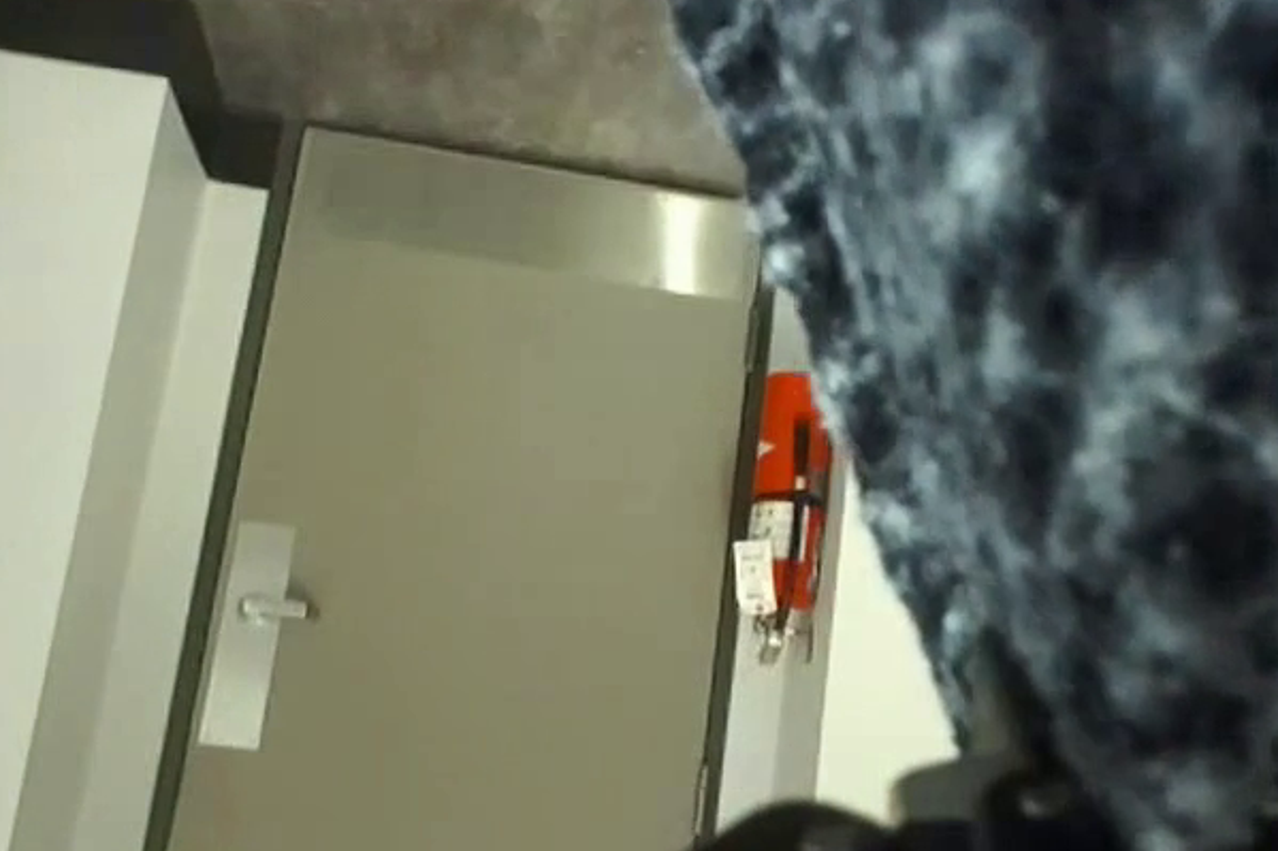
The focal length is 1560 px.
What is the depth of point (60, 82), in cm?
241.6
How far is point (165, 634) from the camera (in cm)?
247.5
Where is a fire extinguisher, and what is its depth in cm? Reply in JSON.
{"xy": [773, 555], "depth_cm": 251.0}
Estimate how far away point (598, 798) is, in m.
2.51
